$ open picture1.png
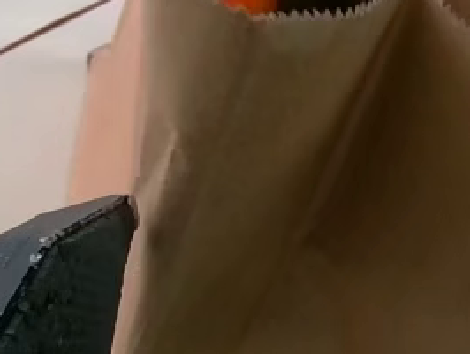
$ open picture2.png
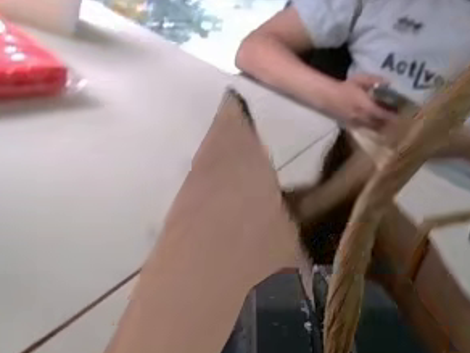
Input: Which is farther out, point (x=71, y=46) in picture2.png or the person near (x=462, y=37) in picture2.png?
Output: the person near (x=462, y=37) in picture2.png
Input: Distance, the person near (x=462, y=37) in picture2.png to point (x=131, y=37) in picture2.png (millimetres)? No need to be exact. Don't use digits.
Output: five hundred forty-seven millimetres
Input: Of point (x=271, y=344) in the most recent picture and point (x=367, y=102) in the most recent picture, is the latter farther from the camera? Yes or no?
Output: yes
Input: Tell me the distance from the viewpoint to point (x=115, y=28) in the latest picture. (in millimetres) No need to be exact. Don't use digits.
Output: seven hundred seventy-six millimetres
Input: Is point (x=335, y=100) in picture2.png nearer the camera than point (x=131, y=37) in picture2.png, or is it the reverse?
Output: point (x=131, y=37) in picture2.png
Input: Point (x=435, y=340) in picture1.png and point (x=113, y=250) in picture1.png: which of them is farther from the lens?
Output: point (x=435, y=340) in picture1.png
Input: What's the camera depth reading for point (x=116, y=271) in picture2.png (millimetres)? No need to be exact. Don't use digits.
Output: three hundred sixty-four millimetres
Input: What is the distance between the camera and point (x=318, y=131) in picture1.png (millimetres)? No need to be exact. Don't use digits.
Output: ninety-eight millimetres
